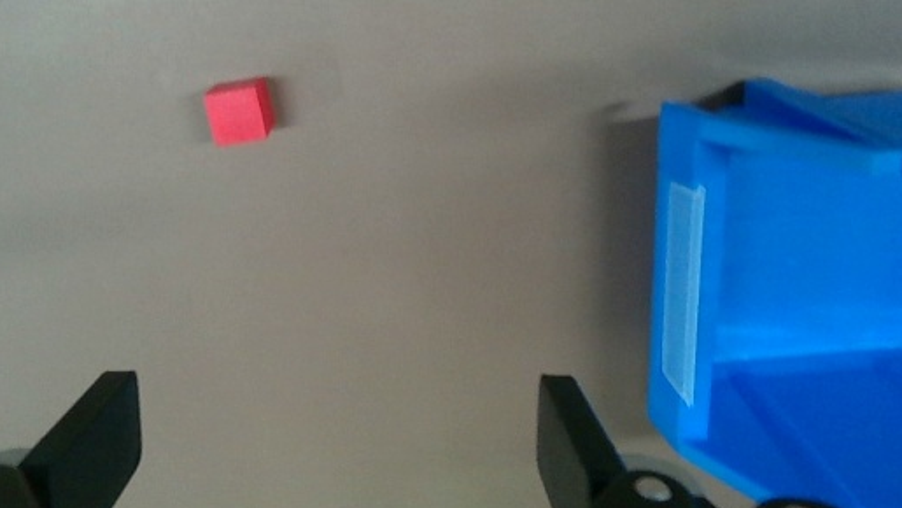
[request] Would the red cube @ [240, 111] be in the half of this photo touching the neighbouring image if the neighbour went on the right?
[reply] no
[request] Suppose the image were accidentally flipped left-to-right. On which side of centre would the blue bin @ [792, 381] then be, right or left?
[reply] left
